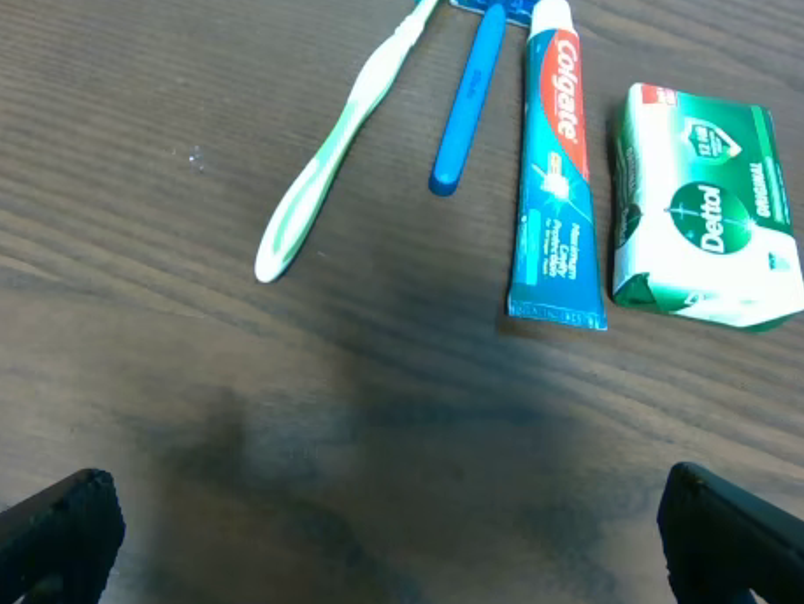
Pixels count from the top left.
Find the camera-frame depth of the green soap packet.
about 182mm

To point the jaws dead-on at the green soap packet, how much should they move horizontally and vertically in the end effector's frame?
107mm to the right, then 5mm up

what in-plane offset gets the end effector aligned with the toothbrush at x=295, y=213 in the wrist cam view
26mm to the left, then 13mm up

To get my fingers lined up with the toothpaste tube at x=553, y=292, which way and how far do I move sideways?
59mm to the right

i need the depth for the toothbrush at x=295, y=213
about 191mm

